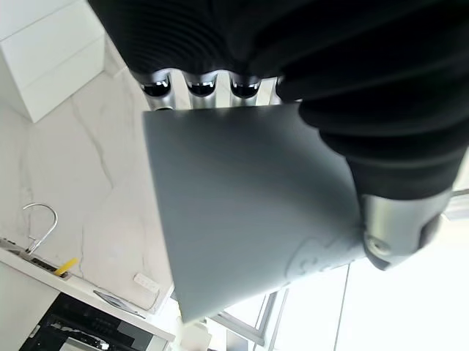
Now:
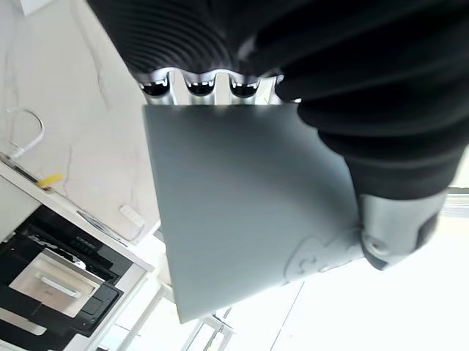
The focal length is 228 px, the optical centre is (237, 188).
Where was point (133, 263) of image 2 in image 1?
[153, 335]
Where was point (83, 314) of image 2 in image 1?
out of view
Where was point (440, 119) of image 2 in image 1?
on the gripper
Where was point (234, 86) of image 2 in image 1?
on the gripper
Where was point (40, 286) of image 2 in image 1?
out of view
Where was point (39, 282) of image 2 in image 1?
out of view
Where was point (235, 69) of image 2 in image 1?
on the gripper
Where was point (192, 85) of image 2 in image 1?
on the gripper
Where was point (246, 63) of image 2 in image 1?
on the gripper
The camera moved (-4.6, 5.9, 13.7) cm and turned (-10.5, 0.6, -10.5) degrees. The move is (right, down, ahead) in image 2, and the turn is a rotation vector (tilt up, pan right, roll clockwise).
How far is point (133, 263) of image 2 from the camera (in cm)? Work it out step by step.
Match in image 1: (153, 335)
Lens distortion: small
Corrected for the turn = (153, 335) rotated by (10.5, -0.6, 10.5) degrees = (138, 266)
Disparity in x = 138 − 133 = 5 px, too small to triangulate
Estimated depth ≈ 125.6 cm
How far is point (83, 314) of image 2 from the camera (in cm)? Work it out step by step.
Match in image 1: out of view, so can't triangulate
Estimated depth ≈ 95.3 cm
